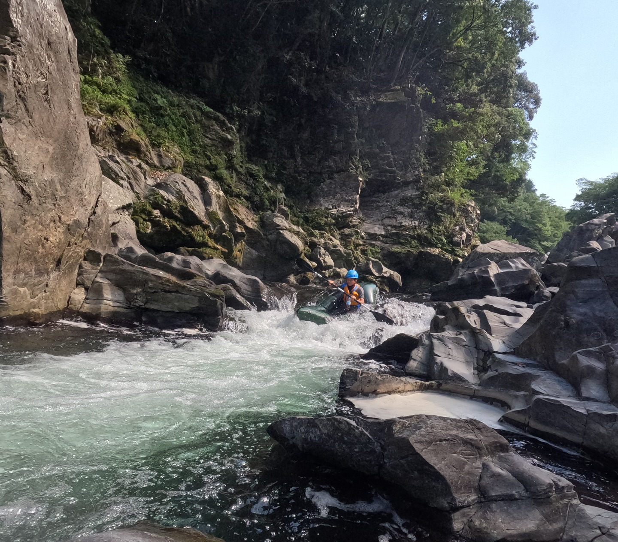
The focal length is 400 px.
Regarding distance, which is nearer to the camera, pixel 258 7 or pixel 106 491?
pixel 106 491

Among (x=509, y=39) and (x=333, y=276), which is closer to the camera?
(x=333, y=276)

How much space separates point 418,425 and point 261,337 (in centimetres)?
543

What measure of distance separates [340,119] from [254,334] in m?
15.3

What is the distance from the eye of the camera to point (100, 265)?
7.33 m

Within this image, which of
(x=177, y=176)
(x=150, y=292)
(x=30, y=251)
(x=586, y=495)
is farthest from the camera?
(x=177, y=176)

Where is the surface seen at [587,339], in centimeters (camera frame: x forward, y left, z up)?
(466, -322, -79)

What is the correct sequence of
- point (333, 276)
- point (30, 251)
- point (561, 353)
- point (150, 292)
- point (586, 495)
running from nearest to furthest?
point (586, 495) < point (561, 353) < point (30, 251) < point (150, 292) < point (333, 276)

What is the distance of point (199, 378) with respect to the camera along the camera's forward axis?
4.91 meters

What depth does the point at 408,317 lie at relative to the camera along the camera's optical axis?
35.6ft

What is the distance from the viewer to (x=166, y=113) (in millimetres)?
14453

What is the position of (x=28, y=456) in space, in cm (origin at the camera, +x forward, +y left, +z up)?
(283, 197, -130)

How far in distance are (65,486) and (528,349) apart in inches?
202

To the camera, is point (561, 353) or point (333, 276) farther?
point (333, 276)

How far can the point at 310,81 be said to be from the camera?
20.0 metres

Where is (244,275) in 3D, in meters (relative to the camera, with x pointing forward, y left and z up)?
(10.48, 1.68, -0.12)

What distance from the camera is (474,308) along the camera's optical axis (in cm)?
703

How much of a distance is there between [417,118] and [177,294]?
721 inches

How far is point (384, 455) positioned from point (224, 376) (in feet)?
9.78

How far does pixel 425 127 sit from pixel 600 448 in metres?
21.3

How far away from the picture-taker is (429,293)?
15445 mm

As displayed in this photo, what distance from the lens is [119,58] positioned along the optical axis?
44.5 ft

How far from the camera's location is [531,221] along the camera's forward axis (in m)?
31.2
